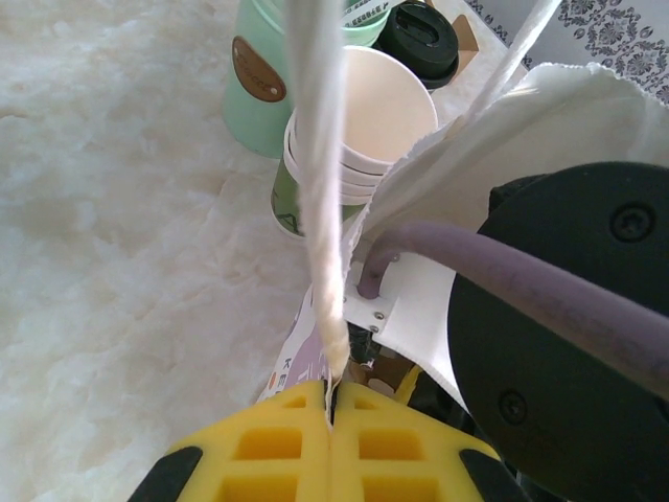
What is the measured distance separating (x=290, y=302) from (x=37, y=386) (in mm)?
188

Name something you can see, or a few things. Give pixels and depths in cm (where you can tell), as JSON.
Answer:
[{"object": "mint holder", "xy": [256, 73], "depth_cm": 31.3}, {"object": "bag handle", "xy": [319, 157]}]

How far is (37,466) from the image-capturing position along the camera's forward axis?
0.850ft

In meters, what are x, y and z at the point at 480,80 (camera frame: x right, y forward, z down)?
(0.206, 0.551, -0.235)

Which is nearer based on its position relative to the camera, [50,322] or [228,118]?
[50,322]

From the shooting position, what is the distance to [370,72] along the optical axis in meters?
0.273

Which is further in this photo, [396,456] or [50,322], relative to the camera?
[50,322]

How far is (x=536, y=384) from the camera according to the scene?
7.2cm

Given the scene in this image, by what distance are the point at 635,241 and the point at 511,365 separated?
0.030 metres

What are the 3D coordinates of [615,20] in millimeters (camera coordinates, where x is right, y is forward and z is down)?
(399, 565, -324)

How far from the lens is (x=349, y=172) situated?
0.249 m

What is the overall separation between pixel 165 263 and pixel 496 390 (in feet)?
0.982

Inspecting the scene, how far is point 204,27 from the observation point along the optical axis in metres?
0.423

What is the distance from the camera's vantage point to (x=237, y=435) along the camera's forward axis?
0.227 feet

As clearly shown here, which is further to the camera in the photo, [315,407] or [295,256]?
[295,256]

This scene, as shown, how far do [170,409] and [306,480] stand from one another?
275mm

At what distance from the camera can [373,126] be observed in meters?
0.305

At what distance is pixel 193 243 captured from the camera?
0.343 m
